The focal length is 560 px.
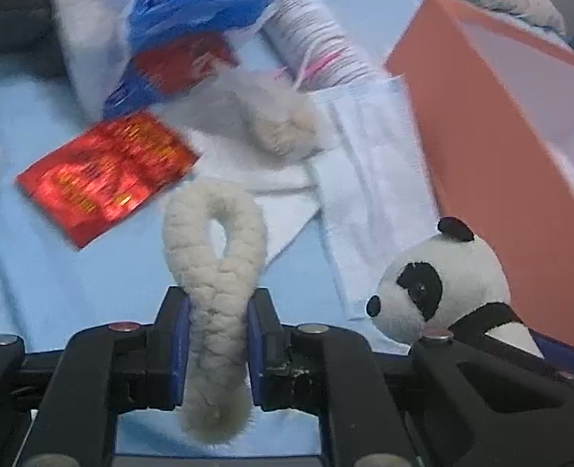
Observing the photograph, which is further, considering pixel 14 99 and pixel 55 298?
pixel 14 99

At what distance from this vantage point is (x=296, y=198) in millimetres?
370

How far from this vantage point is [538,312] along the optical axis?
0.318m

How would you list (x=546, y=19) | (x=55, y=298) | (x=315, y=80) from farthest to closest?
(x=546, y=19), (x=315, y=80), (x=55, y=298)

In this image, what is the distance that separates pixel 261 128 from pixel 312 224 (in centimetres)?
7.0

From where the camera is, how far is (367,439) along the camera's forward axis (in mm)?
71

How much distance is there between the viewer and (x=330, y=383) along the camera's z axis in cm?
8.8

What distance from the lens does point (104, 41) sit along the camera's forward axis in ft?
0.974

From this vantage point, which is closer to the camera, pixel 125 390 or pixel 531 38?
pixel 125 390

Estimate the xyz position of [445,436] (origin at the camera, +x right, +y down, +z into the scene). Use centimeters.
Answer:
(2.5, 3.1, 8.1)

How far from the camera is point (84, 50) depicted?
0.300m

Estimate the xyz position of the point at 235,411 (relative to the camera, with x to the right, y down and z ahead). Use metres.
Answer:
(-0.012, 0.046, 0.141)

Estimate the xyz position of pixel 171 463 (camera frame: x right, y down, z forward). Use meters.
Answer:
(-0.013, 0.028, 0.064)

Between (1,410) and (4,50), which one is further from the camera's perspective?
(4,50)

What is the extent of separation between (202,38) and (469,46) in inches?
7.63

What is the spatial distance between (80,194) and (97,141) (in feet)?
0.130

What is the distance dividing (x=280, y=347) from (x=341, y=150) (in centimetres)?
29.8

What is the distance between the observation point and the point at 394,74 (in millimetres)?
466

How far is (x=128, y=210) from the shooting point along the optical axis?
0.989 ft

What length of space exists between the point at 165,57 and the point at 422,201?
0.203 meters

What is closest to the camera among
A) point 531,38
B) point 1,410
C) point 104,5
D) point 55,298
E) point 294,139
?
point 1,410

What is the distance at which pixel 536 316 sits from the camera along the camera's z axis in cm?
31.9

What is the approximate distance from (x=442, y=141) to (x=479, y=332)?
226mm
